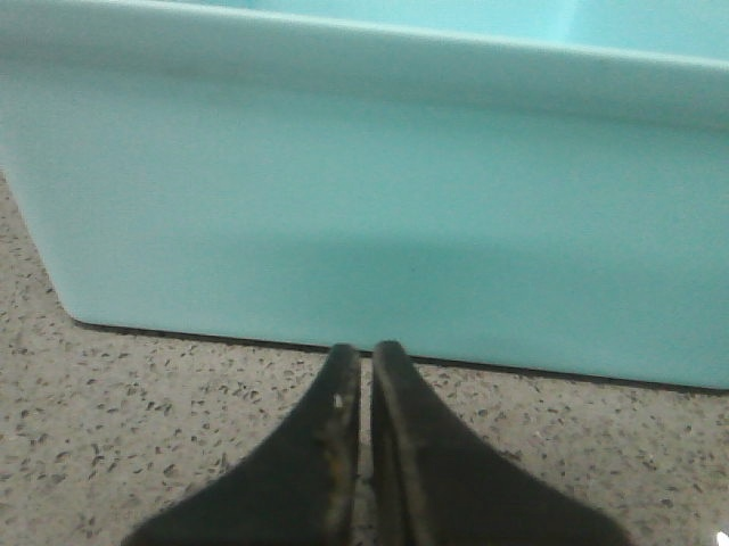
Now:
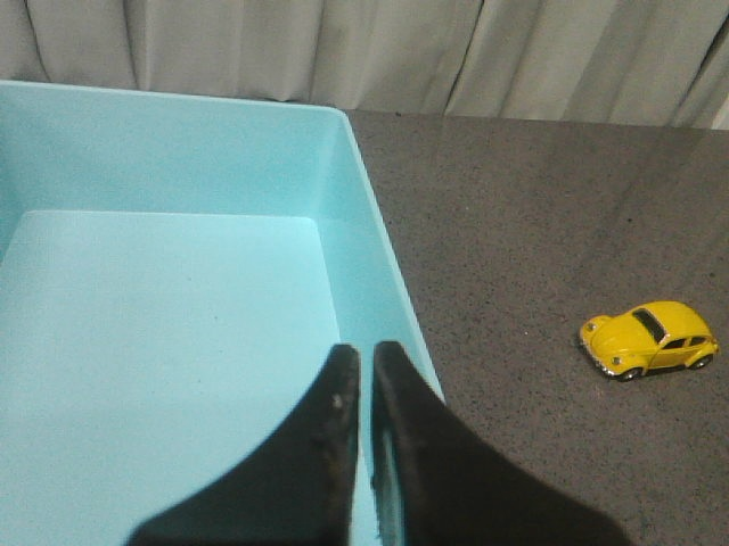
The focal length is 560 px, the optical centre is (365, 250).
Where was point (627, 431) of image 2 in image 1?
out of view
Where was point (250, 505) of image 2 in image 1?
on the gripper
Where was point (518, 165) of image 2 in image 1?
out of view
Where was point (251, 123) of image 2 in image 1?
out of view
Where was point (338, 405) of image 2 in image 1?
on the gripper
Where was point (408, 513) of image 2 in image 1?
on the gripper
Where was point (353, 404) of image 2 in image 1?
on the gripper
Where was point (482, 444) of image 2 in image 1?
on the gripper
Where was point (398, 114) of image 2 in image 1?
hidden
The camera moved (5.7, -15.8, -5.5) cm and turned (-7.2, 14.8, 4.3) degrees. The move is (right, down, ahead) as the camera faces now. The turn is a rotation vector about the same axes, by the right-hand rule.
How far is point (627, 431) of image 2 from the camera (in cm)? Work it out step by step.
Match in image 1: out of view, so can't triangulate
Estimated depth ≈ 37.6 cm
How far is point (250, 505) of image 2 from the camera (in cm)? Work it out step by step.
Match in image 1: it moves with the camera, so can't triangulate
Estimated depth ≈ 5.7 cm
